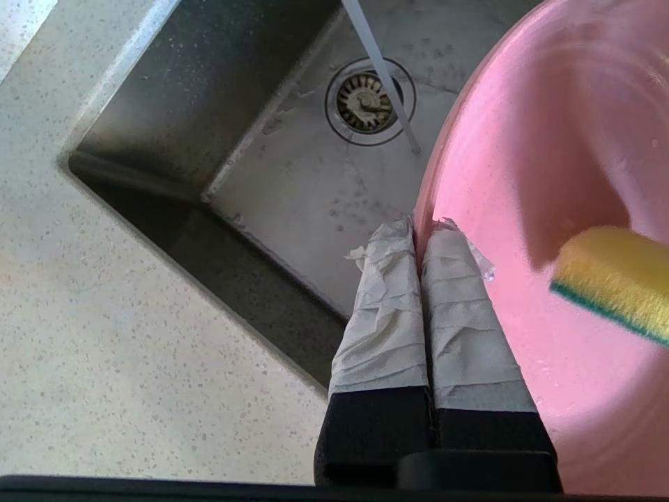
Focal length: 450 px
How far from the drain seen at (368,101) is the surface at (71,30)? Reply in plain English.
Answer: About 35.2 cm.
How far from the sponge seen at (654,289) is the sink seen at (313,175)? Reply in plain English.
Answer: About 52.8 cm.
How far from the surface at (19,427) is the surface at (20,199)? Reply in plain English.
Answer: About 20.3 cm.
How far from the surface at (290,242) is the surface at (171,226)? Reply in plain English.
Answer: About 17.9 cm.
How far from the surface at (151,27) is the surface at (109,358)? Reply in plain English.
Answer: About 30.0 cm.
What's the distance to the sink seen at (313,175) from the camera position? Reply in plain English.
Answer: The camera is 63.1 cm from the sink seen at (313,175).
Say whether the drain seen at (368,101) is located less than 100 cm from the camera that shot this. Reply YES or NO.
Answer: YES
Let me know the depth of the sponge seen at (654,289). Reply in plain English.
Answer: The depth is 13.3 cm.
